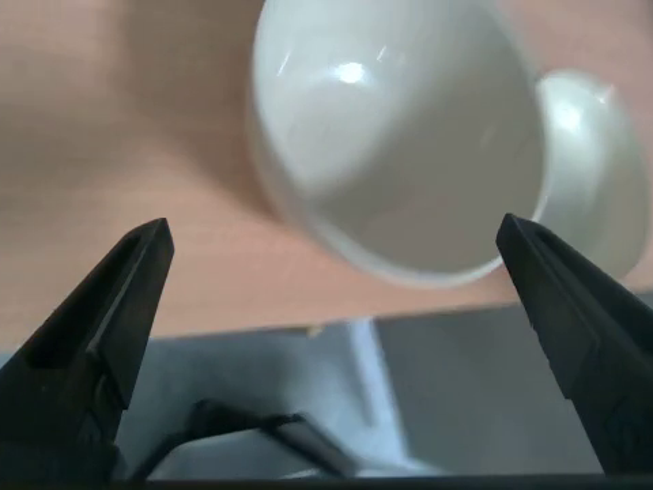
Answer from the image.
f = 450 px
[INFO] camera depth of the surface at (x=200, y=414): 0.793m.
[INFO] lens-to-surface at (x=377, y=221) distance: 0.211m.
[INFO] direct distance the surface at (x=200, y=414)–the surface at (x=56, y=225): 0.718m.
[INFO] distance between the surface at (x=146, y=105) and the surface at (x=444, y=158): 0.136m.
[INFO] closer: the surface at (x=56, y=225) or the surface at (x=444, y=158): The surface at (x=56, y=225).
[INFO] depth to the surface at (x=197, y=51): 0.194m.
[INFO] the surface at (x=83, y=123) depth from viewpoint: 0.172m.
